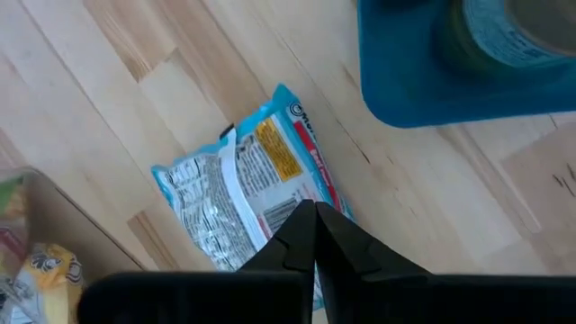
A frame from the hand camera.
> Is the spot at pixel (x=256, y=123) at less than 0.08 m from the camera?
No
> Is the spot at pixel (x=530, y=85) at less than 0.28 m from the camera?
Yes
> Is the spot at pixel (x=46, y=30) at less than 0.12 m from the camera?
No
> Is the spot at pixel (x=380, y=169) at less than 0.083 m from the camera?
No
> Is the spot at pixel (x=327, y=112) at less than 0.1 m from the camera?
No
